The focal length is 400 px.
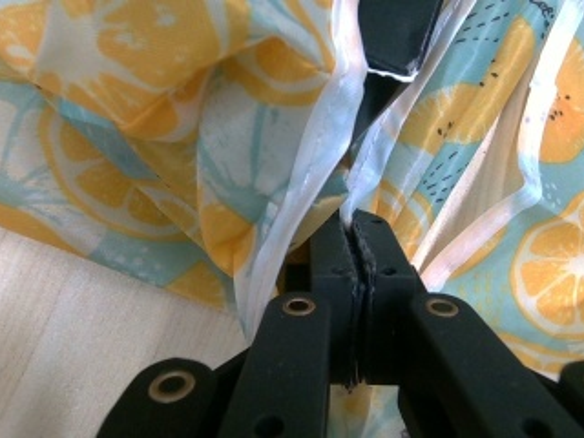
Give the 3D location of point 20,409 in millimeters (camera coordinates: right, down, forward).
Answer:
(-66, 46, 99)

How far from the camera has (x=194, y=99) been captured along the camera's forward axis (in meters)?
0.070

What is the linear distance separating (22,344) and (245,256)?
0.065m

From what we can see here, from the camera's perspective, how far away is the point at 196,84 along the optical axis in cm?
6.8

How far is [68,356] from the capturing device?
0.335 feet

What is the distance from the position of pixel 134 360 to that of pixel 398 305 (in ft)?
0.231

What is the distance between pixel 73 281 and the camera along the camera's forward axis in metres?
0.106

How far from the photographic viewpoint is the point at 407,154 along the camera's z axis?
0.111 m

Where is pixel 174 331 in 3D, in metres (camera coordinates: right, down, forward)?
(-0.031, 0.030, 0.106)

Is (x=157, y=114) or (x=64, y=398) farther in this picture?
(x=64, y=398)

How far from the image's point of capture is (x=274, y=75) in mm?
66

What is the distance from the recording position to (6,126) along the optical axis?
3.59 inches

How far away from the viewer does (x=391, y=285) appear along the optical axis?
74mm

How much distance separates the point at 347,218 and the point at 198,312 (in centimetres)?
4.8

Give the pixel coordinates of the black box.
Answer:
(393, 35)

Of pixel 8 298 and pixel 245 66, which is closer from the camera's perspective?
pixel 245 66

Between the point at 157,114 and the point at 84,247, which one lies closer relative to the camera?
the point at 157,114

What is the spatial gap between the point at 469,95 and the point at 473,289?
0.202ft
